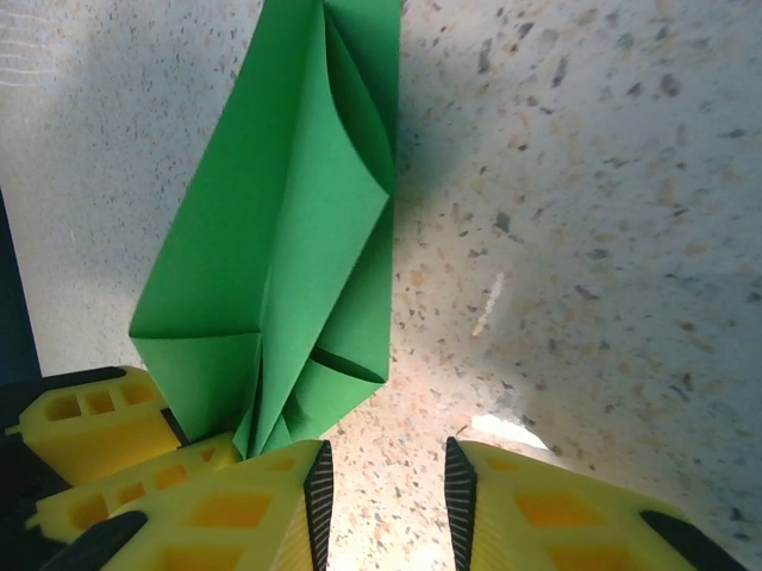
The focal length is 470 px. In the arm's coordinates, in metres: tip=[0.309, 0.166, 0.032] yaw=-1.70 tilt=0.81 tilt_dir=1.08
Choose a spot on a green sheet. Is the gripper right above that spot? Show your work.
Green sheet: at (260, 326)
Spot straight below the gripper: (463, 420)
Gap right in the picture ≈ -0.063 m
Gap up in the picture ≈ 0.015 m
Picture right, in the arm's axes = (cos(yaw), sin(yaw)) = (cos(-1.70), sin(-1.70)) = (-0.129, -0.992)
Picture up, in the arm's axes = (-sin(yaw), cos(yaw)) = (0.992, -0.129)
Move = gap right * picture right + gap up * picture up = -0.063 * (-0.129, -0.992) + 0.015 * (0.992, -0.129) = (0.023, 0.061) m
Target = tip + move = (0.309, 0.166) + (0.023, 0.061) = (0.332, 0.227) m
Length of the move = sqrt(0.023^2 + 0.061^2) = 0.065 m
Lined up (within 0.02 m)? 0.065 >= 0.02, so no
